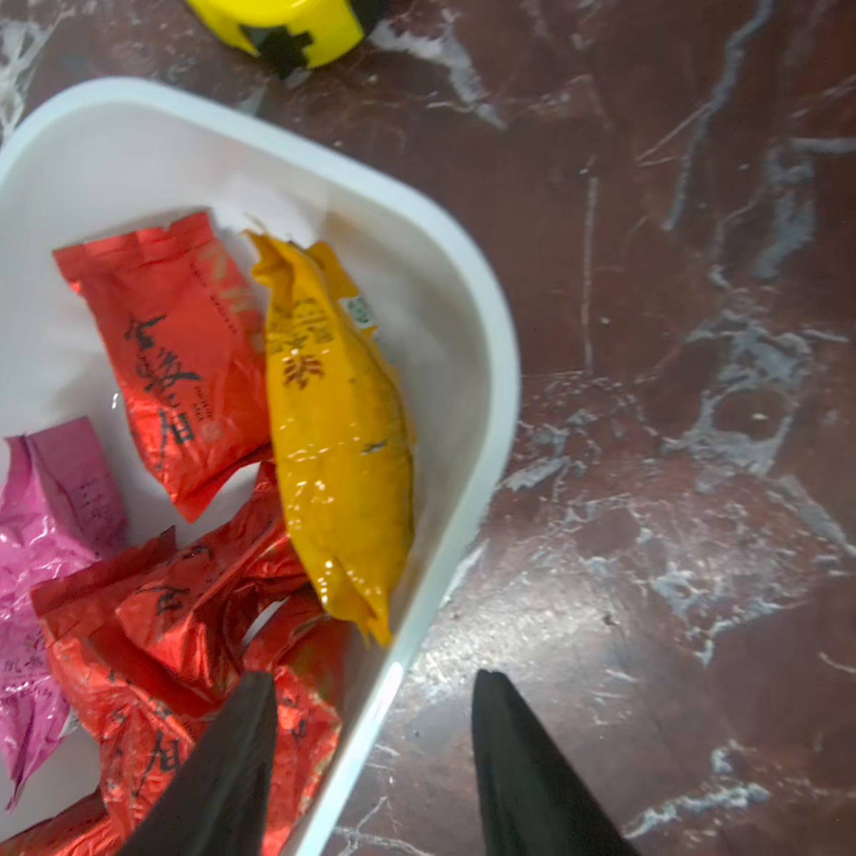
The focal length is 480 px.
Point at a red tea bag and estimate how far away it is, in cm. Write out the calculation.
Pixel: (161, 287)
Opposite edges: (134, 232), (237, 469)
Span in the image = √((237 - 134)² + (469 - 232)²) = 258 px
Real span ≈ 8.7 cm
Distance = focal length × real span / span in the image = 480 × 8.7 / 258 = 16.2 cm
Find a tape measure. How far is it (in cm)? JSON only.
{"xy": [299, 33], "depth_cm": 15.5}
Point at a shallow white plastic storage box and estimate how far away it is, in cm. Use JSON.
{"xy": [128, 155], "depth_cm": 14.4}
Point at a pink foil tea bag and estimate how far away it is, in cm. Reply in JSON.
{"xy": [51, 527], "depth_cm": 15.8}
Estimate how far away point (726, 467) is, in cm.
15.6
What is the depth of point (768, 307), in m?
0.150
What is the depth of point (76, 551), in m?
0.166
